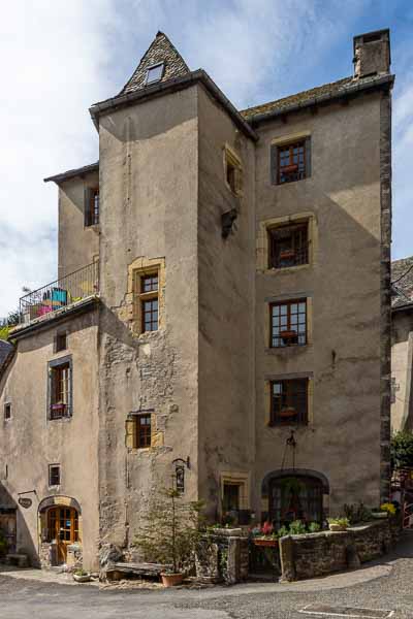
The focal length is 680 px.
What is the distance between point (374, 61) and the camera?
1873 cm

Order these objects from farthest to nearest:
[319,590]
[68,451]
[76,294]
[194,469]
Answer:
1. [76,294]
2. [68,451]
3. [194,469]
4. [319,590]

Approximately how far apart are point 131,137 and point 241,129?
3.18 m

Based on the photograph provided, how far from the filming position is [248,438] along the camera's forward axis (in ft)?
58.4

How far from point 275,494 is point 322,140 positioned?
9.64 metres

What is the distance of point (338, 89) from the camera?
1883cm

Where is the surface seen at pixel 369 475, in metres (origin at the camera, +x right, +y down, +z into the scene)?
(3.99, 4.06, 16.56)

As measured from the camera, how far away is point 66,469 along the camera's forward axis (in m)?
18.1

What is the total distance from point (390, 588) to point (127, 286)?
369 inches

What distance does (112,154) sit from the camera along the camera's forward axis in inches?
714

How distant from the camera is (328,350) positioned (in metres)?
17.6

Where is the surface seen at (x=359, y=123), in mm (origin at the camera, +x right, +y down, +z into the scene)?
(4116, -5002, 18125)

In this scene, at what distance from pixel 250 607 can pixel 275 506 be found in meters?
6.73

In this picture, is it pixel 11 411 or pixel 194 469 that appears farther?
pixel 11 411

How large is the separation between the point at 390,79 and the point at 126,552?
44.8 feet

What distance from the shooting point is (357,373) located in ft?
56.4

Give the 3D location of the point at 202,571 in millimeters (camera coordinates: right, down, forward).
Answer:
(-75, 5427, 14000)

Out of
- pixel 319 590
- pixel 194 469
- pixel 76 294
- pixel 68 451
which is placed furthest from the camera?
pixel 76 294

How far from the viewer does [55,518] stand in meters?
18.5

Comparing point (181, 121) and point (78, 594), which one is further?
point (181, 121)

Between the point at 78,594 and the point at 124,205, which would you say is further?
the point at 124,205

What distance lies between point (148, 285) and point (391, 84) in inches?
329

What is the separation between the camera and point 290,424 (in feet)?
58.1
